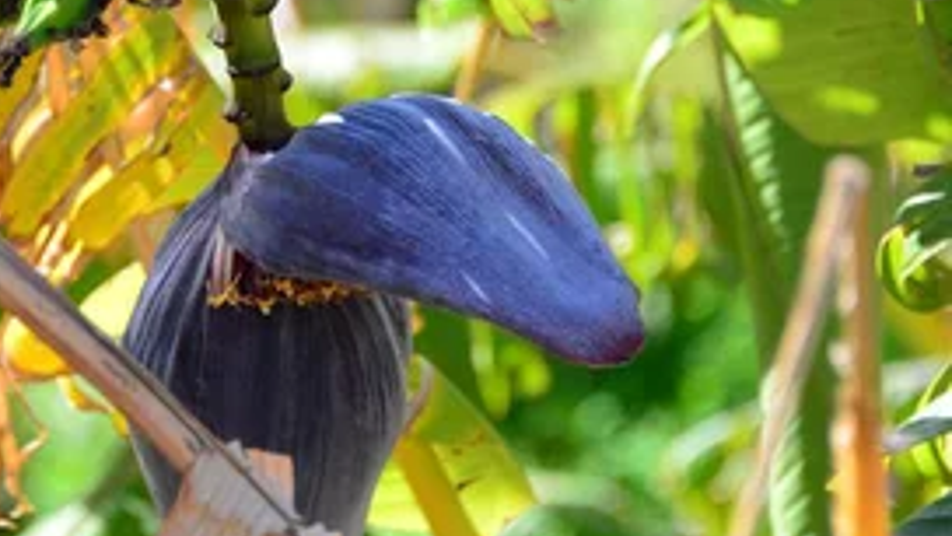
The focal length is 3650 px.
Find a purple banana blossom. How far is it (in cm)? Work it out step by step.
Location: (344, 292)
Opposite edges: (162, 509), (512, 131)
Apparent size = √((512 − 162)² + (509 − 131)²) = 515 px
Physical size ≈ 22.0 cm
Distance = focal length × physical size / apparent size = 3650 × 22.0 / 515 = 155.9 cm
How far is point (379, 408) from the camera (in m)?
1.633
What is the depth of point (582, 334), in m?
1.452
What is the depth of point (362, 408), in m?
1.621
